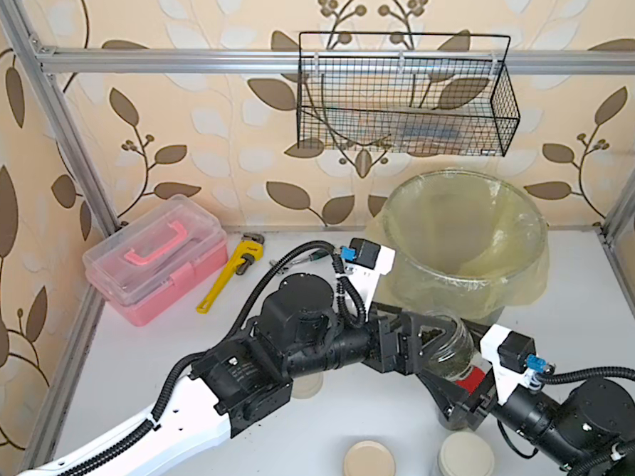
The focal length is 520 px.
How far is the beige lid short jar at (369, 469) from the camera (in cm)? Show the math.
Edges: (342, 469), (396, 469)
Physical size ≈ 8.5 cm
Apparent size = 396 - 342 = 54 px
Distance = focal length × physical size / apparent size = 520 × 8.5 / 54 = 81.9 cm
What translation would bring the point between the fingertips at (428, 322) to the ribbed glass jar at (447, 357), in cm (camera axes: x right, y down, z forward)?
1.4, 3.7, -4.4
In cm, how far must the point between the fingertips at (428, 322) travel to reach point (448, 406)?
10.4
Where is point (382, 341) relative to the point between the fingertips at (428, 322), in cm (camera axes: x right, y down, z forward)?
-6.6, 1.4, -8.6
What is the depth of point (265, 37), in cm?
91.4
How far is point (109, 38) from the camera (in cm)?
92.9
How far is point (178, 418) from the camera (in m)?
0.484
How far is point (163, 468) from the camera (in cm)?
47.2
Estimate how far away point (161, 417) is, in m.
0.475
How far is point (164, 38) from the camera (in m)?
0.919
